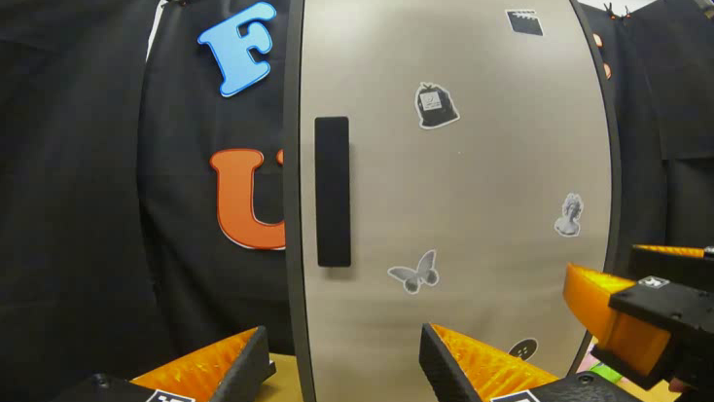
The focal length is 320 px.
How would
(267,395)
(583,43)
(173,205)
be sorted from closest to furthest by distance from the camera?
1. (583,43)
2. (267,395)
3. (173,205)

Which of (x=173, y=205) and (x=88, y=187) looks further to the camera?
(x=173, y=205)

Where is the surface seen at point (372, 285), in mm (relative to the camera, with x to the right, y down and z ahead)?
(15, 95, 296)

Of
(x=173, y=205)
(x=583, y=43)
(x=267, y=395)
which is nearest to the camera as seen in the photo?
(x=583, y=43)

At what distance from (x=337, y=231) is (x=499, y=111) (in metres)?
0.210

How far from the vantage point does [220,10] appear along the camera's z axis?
2.571ft

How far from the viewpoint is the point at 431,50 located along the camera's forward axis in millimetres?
281

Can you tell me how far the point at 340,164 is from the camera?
0.877 ft

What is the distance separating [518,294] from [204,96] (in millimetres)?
935

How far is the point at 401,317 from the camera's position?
297 mm

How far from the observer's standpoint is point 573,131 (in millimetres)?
276

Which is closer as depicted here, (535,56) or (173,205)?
(535,56)

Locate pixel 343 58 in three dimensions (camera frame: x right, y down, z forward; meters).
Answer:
(-0.013, -0.164, 0.285)

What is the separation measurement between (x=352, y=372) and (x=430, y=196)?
0.239 metres

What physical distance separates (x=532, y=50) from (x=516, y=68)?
4.3 cm

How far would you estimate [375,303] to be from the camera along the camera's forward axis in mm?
297

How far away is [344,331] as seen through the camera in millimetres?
301

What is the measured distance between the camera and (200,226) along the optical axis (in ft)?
2.580

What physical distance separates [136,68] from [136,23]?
177 mm

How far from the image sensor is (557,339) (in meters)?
0.292

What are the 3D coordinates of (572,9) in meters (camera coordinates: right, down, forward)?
(0.293, -0.290, 0.263)

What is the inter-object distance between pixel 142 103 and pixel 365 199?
843 mm
